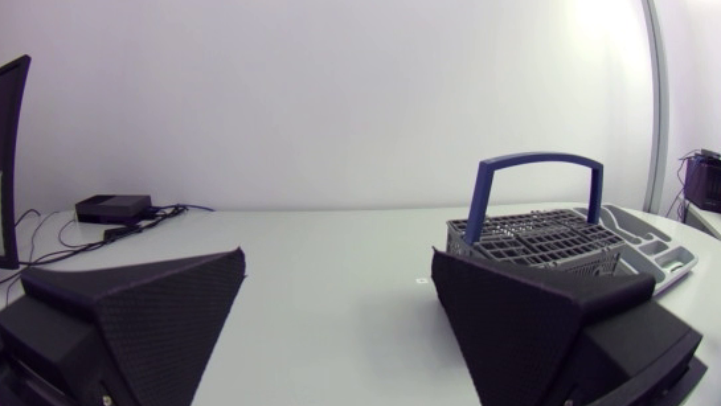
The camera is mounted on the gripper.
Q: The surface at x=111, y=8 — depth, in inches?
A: Estimated at 21.6in.
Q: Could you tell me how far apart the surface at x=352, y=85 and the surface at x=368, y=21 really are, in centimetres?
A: Straight line: 18.0cm.
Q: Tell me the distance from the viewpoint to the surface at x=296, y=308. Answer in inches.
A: It's about 15.2in away.
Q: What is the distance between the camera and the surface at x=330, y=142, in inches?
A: Close to 30.0in.
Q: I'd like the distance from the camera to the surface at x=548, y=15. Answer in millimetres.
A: It's roughly 701mm from the lens.
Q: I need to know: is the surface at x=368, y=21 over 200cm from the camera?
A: no
